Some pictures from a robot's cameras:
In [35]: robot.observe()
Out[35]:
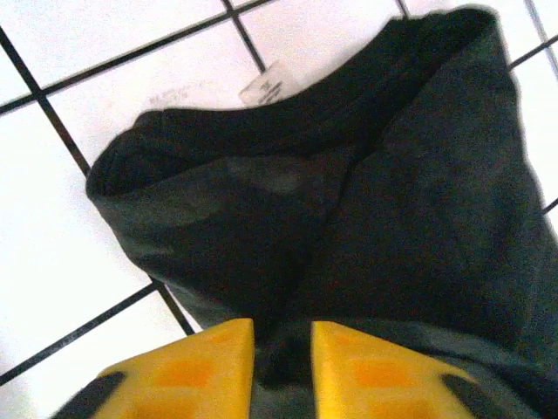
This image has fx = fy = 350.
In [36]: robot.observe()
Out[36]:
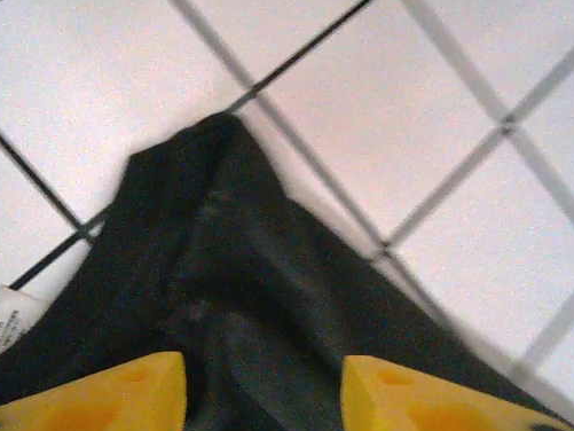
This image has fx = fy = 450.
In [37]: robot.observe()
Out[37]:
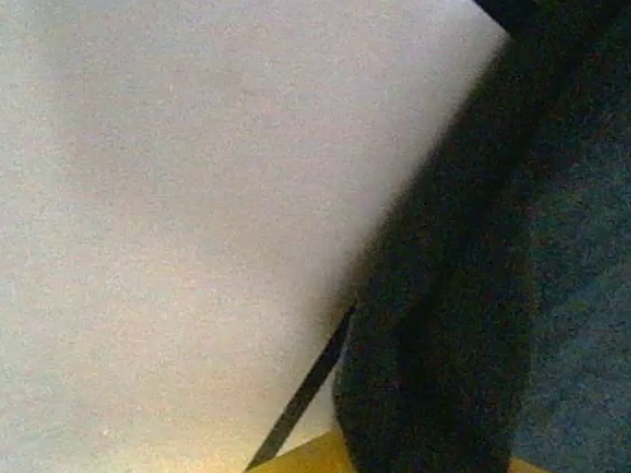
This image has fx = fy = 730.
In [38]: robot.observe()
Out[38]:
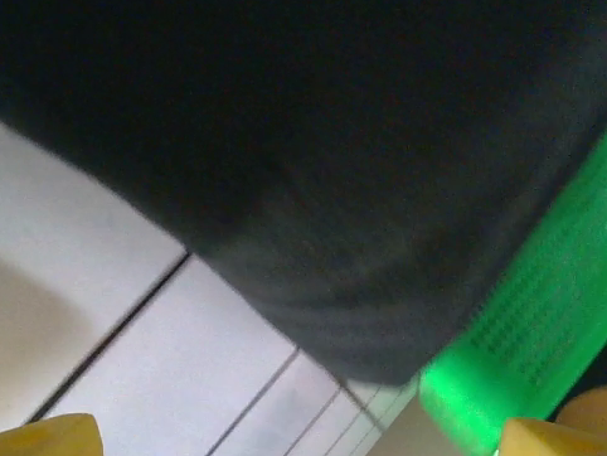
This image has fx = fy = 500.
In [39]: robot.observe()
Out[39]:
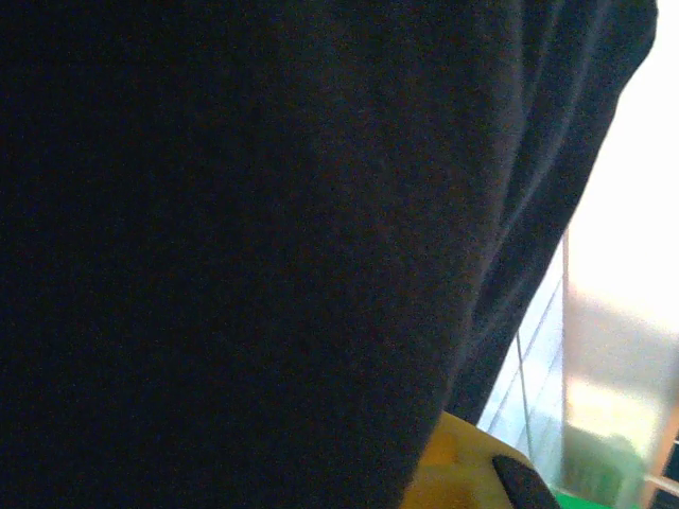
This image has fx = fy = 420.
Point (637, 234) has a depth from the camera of 0.32 m.
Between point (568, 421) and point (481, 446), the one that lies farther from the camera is point (568, 421).
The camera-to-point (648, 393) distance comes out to 0.44 m.
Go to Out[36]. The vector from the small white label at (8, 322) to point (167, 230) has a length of 0.07 m.
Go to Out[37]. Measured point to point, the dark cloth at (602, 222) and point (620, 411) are 0.06 m apart.
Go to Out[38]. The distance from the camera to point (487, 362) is 0.37 m.
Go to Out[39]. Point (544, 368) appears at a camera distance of 0.39 m.
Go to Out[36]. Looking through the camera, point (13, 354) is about 0.17 m away.
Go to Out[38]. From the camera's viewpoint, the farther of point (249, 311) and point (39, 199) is point (249, 311).
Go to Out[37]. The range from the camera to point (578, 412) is 0.16 m.
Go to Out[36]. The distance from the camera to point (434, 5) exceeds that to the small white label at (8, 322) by 0.07 m.
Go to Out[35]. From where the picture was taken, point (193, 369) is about 0.07 m away.
